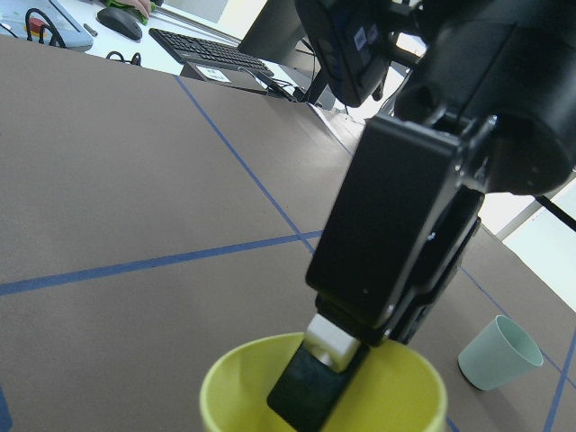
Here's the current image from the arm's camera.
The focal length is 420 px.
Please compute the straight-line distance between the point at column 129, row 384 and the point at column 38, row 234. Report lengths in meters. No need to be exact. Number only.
0.16
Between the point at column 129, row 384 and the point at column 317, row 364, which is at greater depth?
point at column 129, row 384
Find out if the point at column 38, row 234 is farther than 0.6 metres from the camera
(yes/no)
no
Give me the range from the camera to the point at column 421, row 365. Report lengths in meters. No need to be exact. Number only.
0.15
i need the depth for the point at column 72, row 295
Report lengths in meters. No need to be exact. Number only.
0.34
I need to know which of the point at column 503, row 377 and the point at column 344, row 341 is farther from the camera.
point at column 503, row 377
